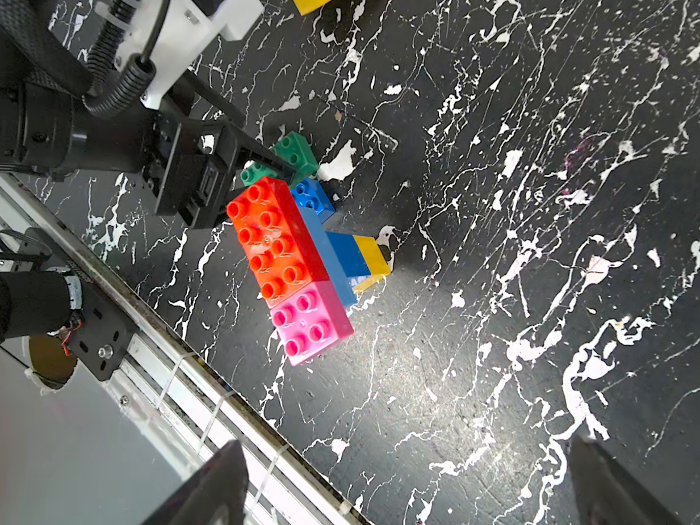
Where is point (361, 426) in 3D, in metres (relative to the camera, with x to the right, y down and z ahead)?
(0.012, 0.126, 0.326)

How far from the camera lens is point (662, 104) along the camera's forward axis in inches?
8.63

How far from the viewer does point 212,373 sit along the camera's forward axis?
16.48 inches

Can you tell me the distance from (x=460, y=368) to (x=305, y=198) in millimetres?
180

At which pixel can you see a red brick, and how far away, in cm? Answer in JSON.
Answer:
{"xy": [272, 240], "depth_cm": 22.3}

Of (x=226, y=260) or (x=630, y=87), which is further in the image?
(x=226, y=260)

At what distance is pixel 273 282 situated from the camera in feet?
0.712

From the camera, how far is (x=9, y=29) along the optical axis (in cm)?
15.3

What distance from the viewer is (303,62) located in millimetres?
352

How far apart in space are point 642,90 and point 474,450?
268mm

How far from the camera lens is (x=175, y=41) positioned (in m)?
0.223

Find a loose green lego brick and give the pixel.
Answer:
[296, 151]

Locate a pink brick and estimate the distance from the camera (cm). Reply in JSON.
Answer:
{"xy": [310, 326], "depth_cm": 20.6}

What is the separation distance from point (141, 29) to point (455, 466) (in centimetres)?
32.9

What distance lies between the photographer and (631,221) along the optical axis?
22.9 cm

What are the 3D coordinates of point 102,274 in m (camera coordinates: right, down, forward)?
(-0.268, 0.010, 0.475)

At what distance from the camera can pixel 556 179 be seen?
0.823 feet

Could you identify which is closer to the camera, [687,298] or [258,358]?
[687,298]

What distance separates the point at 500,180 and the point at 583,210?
0.062 metres

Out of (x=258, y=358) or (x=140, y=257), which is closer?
(x=258, y=358)
